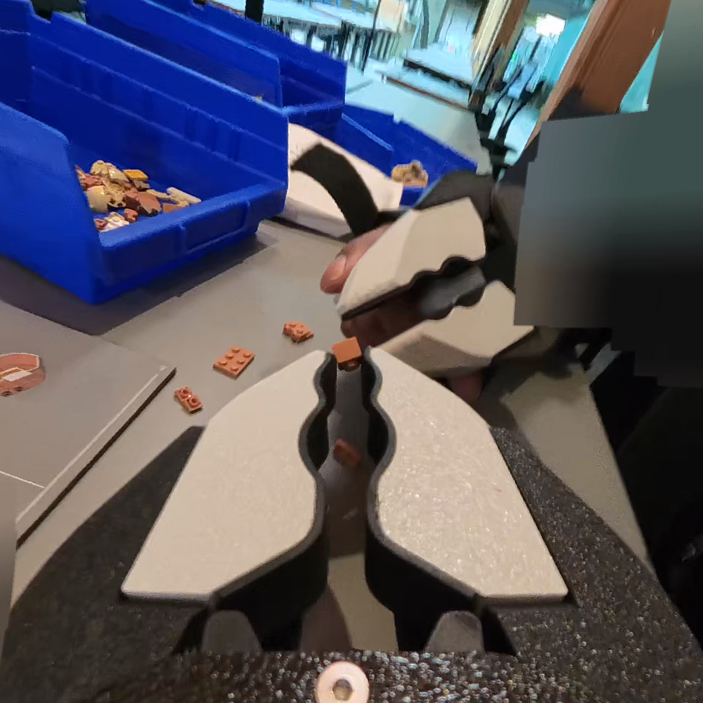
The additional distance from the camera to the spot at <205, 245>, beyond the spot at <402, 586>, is 26 centimeters.
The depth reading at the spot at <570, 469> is 29 centimeters.
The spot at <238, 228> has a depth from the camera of 36 centimeters.
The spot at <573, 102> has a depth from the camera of 102 centimeters.
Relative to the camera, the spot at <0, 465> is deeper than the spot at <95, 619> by 12 centimeters.
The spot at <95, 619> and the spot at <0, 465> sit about 17 centimeters from each other.
